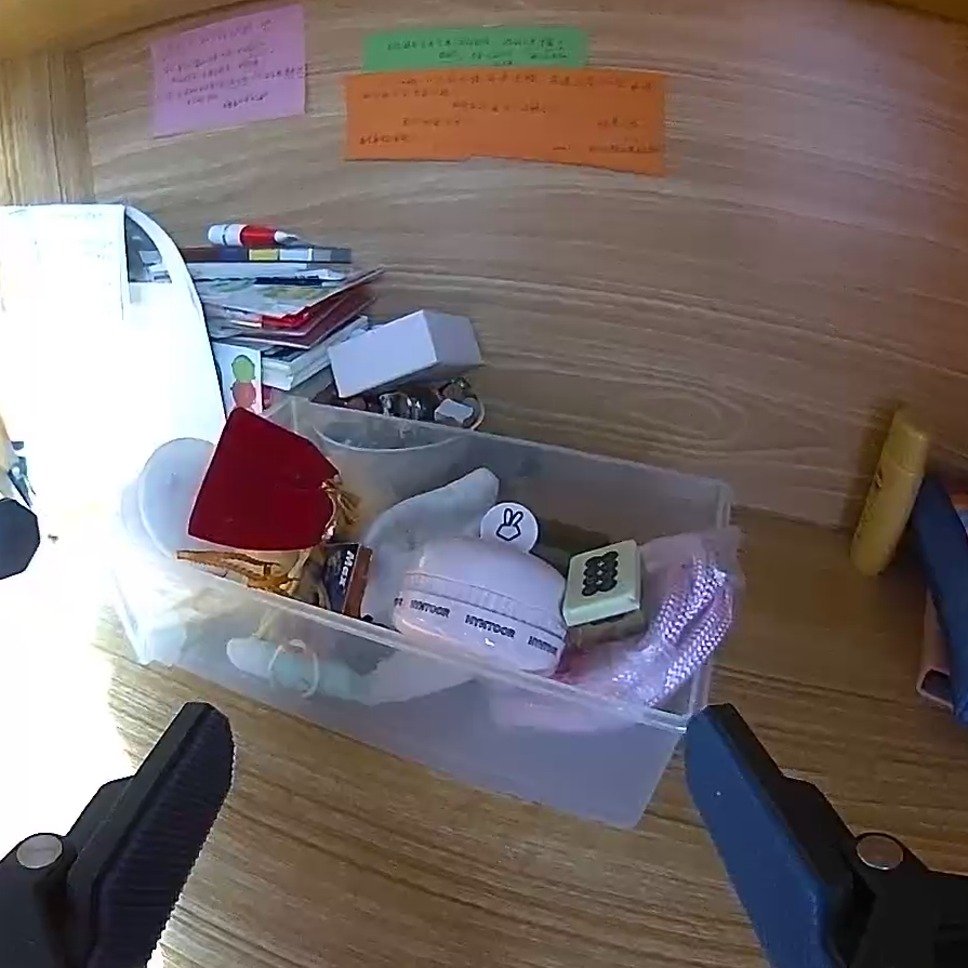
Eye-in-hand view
To approach the yellow tube located at (x=887, y=494), should a gripper at the image's centre head left or right in the picture?
Answer:
Right
Shove the yellow tube located at (x=887, y=494) toward the red pouch located at (x=261, y=482): does it go left or right in this picture?
Answer:
Left
Which side of the red pouch located at (x=261, y=482) do I nudge, left or right, so it ends up farther from the middle of the image?
Answer:
Right
